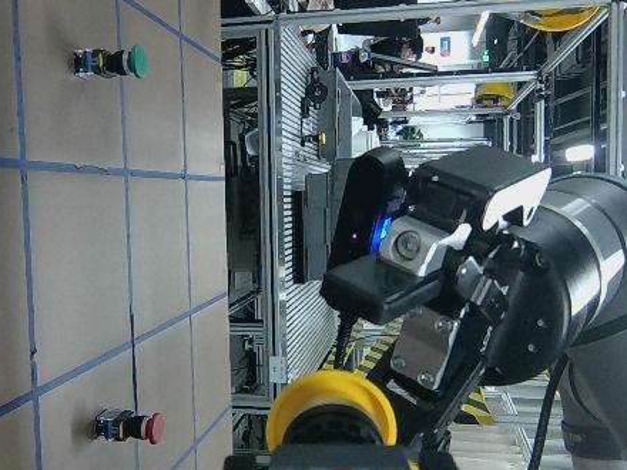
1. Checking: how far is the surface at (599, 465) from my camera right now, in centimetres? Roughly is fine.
Looks like 46 cm.
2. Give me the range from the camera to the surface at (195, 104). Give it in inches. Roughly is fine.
About 48 in.
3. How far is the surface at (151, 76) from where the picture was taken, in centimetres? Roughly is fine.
I'd estimate 100 cm.
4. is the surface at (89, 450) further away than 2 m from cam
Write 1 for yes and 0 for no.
0
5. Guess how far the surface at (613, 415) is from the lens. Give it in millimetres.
Maybe 391 mm.
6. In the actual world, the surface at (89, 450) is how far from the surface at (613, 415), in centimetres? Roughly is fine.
That's roughly 63 cm.
